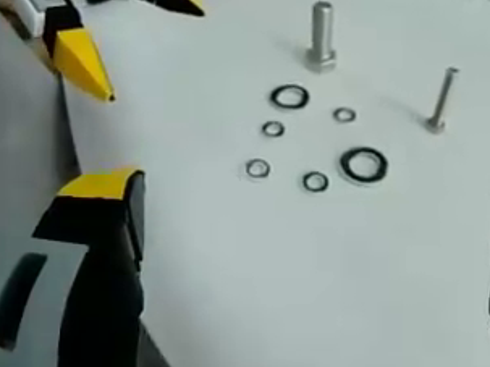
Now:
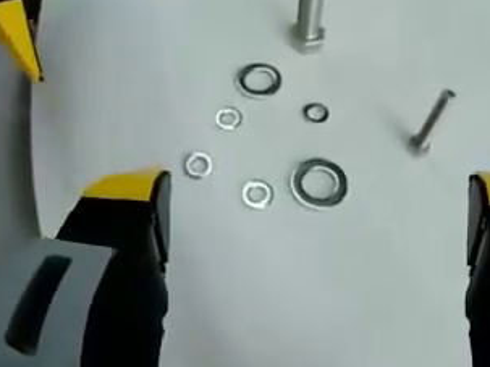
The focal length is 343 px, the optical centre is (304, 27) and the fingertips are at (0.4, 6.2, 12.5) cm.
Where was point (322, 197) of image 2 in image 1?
[368, 175]
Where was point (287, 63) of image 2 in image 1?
[309, 82]
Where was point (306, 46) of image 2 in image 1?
[322, 66]
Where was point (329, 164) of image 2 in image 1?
[368, 150]
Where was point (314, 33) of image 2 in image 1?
[327, 54]
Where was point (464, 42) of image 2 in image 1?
[453, 46]
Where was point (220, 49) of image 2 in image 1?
[250, 77]
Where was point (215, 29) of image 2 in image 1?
[241, 62]
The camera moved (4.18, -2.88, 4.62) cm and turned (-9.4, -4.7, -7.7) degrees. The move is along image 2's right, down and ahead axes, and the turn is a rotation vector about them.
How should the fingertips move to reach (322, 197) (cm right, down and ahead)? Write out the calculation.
Match in image 1: (368, 175)
Lens distortion: large, but it has little effect on this depth
Without the rotation = (368, 175) rotated by (9.4, 4.7, 7.7) degrees = (377, 123)
Disparity in y = 123 - 197 = -74 px
Pixels from centre = 123 - 27 = 96 px
Depth = (focal length × move down - pixels from centre × move ahead) / disparity = (343 × (-2.88) - 96 × 4.62) / (-74) = (-987.84 - 443.52) / (-74) = -1431.36 / (-74) = 19.3 cm
Right of the camera ≈ 1.1 cm
Down from the camera ≈ 10.5 cm
From the fingertips = (right, down, depth) - fingertips = (1.1, 10.5, 19.3) - (0.4, 6.2, 12.5) = (0.7, 4.3, 6.8) cm
Between the fingers? no
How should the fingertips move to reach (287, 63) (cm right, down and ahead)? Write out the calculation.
Match in image 1: (309, 82)
Lens distortion: small
Without the rotation = (309, 82) rotated by (9.4, 4.7, 7.7) degrees = (333, 28)
Disparity in x = 333 - 287 = 46 px
Pixels from centre = 333 - 304 = 29 px
Depth = (focal length × move right - pixels from centre × move ahead) / disparity = (343 × 4.18 - 29 × 4.62) / 46 = (1433.74 - 133.98) / 46 = 1299.76 / 46 = 28.3 cm
Right of the camera = (x - centre x) × depth / focal length = (287 - 304) × 28.3 / 343 = -1.4 cm
Down from the camera = (y - centre y) × depth / focal length = (63 - 27) × 28.3 / 343 = 3.0 cm
From the fingertips = (right, down, depth) - fingertips = (-1.4, 3.0, 28.3) - (0.4, 6.2, 12.5) = (-1.8, -3.2, 15.8) cm
Between the fingers? no
